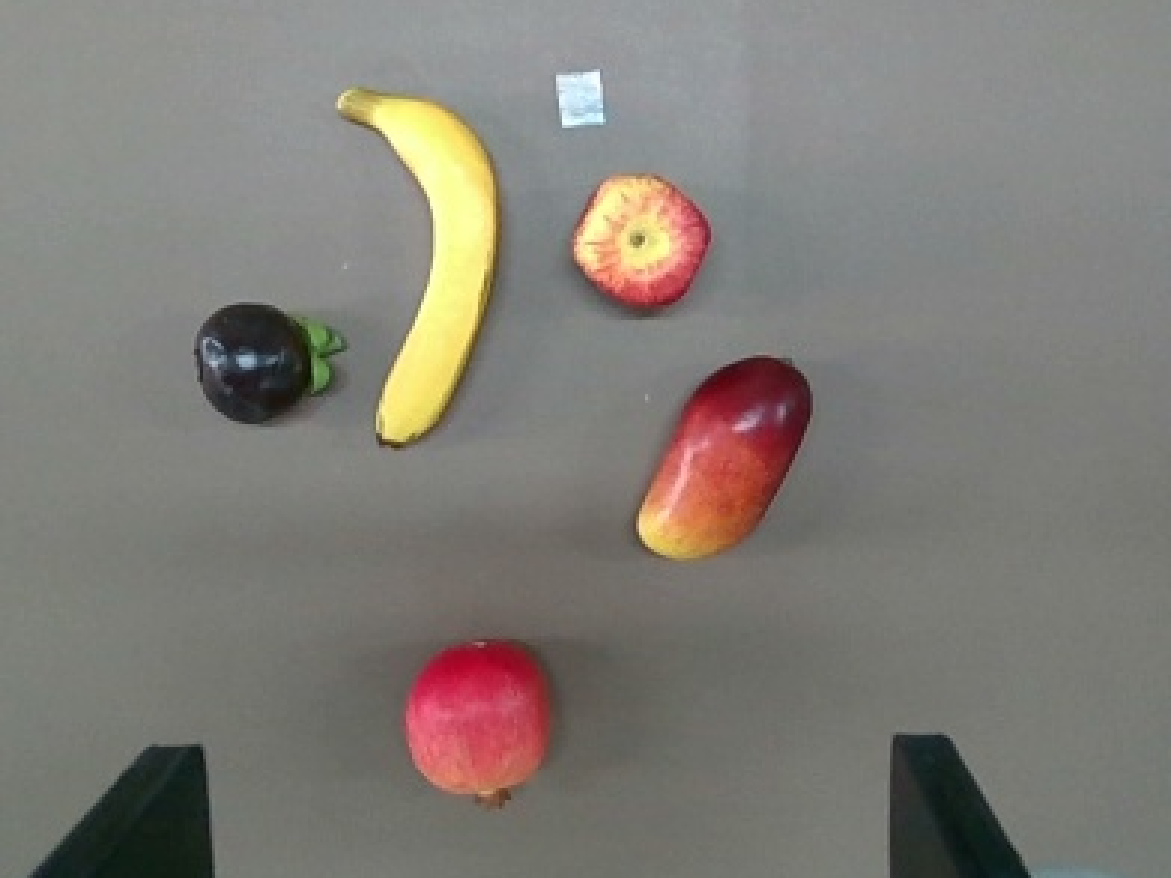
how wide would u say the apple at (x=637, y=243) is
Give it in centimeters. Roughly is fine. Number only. 6
